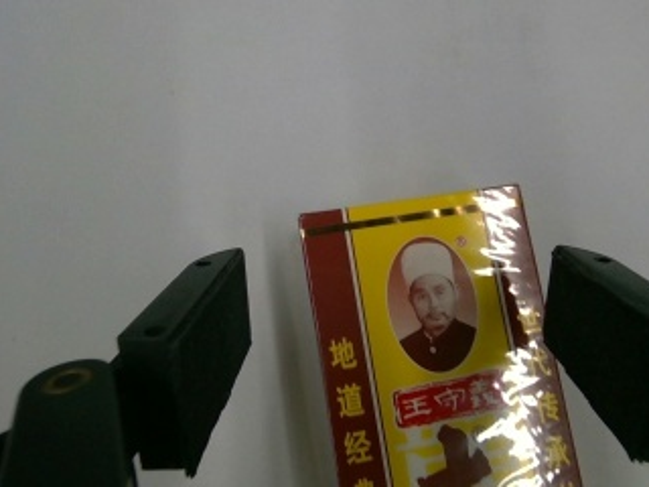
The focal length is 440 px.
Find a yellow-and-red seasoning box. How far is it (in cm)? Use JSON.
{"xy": [449, 412], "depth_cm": 10.6}
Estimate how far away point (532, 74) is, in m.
0.145
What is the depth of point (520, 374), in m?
0.109
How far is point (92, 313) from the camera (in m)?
0.123
